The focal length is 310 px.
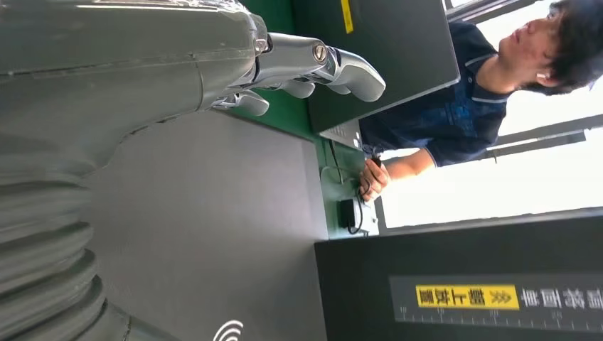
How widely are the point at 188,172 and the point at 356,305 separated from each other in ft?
0.867

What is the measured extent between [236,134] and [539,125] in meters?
3.012

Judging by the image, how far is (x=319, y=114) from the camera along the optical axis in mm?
509

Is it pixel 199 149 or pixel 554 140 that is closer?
pixel 199 149

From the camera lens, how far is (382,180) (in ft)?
2.254

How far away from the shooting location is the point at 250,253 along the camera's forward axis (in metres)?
0.296

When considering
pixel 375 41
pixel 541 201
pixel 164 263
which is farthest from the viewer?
pixel 541 201

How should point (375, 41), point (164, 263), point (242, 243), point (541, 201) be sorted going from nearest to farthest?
point (164, 263) < point (242, 243) < point (375, 41) < point (541, 201)

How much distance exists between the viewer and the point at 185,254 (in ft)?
0.753

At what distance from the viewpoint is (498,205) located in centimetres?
258.0

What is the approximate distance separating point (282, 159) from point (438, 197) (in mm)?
2761

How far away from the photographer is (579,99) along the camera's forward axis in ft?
7.876

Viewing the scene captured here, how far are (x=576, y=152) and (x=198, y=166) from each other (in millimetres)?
3079

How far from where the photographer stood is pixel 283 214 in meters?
0.364

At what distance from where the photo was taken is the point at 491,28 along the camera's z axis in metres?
2.758

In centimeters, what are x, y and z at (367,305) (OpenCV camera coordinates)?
(7.8, 16.0, 37.1)

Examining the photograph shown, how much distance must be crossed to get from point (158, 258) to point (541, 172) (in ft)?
9.975

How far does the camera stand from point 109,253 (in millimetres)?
181

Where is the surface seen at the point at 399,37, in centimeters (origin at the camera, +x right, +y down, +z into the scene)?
(14.2, -20.0, 44.7)

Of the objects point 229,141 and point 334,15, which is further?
point 334,15

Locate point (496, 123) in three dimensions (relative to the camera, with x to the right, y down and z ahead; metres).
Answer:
(0.669, -0.171, 1.051)

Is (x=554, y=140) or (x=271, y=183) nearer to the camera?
(x=271, y=183)

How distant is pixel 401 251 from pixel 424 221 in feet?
8.947
